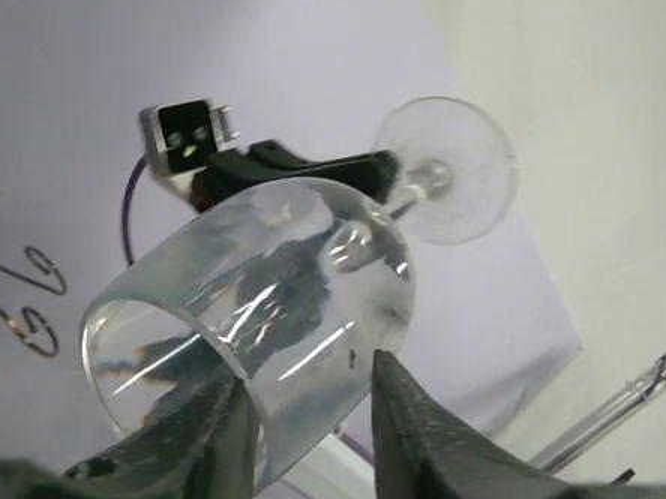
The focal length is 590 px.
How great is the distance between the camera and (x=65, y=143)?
28.31 inches

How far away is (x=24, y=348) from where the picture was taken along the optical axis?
73.8 cm

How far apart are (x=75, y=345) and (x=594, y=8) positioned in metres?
0.90

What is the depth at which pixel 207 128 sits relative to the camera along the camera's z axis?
1.253 ft

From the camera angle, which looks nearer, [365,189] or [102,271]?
[365,189]

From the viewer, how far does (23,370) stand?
0.74 metres

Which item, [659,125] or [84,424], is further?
[659,125]

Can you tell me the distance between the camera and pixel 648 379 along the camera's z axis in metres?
0.93

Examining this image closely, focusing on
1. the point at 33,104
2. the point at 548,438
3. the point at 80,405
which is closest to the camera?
the point at 33,104

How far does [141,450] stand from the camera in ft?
0.27

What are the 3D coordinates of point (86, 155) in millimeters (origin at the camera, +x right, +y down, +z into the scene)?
(-305, -116, 726)

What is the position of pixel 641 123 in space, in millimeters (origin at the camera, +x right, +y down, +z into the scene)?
(506, -206, 982)

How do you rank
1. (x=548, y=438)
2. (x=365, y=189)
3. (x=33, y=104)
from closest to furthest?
(x=365, y=189), (x=33, y=104), (x=548, y=438)

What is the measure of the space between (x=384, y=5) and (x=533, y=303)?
1.731 ft

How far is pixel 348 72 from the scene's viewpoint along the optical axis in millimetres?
799

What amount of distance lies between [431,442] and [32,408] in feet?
2.63

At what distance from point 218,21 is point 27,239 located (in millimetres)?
360

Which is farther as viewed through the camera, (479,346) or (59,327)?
(479,346)

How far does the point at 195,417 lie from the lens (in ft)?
0.32

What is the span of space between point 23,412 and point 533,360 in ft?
2.62

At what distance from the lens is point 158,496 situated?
5.9cm

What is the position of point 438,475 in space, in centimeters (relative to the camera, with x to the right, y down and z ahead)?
(1.3, 2.8, 7.2)

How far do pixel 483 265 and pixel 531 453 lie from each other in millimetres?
387
